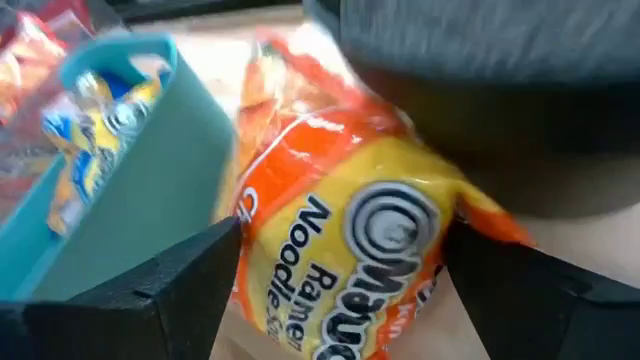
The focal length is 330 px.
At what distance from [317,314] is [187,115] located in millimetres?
110

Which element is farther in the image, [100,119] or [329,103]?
[100,119]

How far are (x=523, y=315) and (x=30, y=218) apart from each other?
0.263 m

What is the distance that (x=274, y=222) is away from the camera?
0.095 metres

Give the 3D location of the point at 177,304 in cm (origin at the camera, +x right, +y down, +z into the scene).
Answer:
(-2.9, 2.5, 6.7)

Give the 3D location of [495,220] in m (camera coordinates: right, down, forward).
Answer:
(0.043, 0.010, 0.081)

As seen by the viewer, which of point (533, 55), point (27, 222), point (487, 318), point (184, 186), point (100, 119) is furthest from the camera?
point (27, 222)

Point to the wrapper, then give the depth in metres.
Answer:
[299,159], 0.095 metres

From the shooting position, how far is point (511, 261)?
0.077 metres

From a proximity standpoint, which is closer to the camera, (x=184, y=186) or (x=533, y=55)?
(x=533, y=55)

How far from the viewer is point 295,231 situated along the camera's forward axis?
92mm

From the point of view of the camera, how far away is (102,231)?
0.413 feet

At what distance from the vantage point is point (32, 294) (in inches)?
4.28

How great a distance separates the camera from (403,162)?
86 mm

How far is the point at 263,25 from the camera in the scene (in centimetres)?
29.0

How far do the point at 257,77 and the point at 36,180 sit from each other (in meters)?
0.186

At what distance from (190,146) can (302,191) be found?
0.293 feet

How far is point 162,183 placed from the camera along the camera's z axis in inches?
5.75
